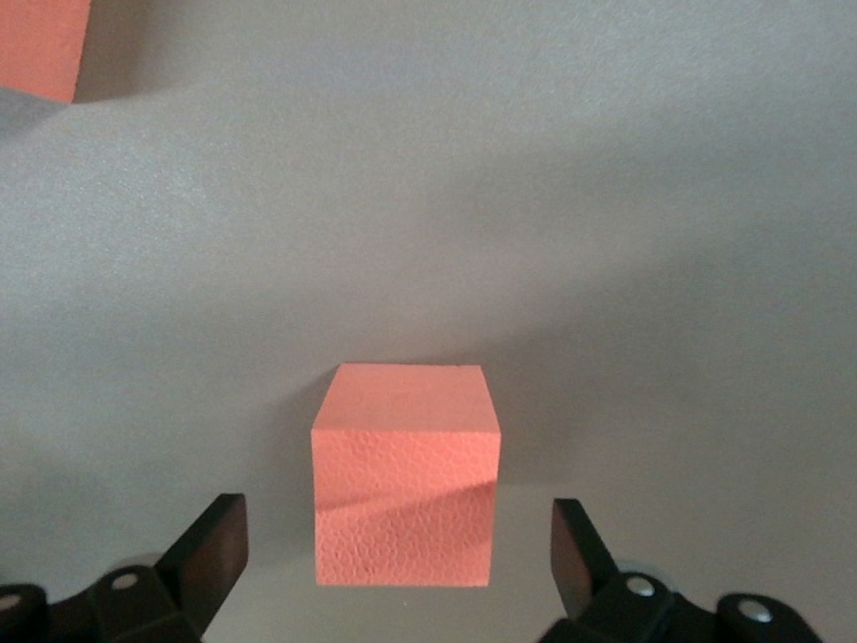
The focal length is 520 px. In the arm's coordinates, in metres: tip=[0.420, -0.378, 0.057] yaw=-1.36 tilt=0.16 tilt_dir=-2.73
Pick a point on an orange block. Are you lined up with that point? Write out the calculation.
Orange block: pixel (406, 436)
Going straight down, the gripper lands at: (400, 515)
Gap right in the image: about 0.003 m
Gap up in the image: about 0.028 m
Image right, in the arm's axes = (cos(yaw), sin(yaw)) = (cos(-1.36), sin(-1.36)) = (0.209, -0.978)
Image up, in the arm's axes = (-sin(yaw), cos(yaw)) = (0.978, 0.209)
Move = gap right * image right + gap up * image up = 0.003 * (0.209, -0.978) + 0.028 * (0.978, 0.209) = (0.028, 0.003) m
Goal = tip + move = (0.420, -0.378) + (0.028, 0.003) = (0.448, -0.375) m
Distance to move = sqrt(0.028^2 + 0.003^2) = 0.028 m
Lined up (within 0.02 m)? 0.028 >= 0.02, so no
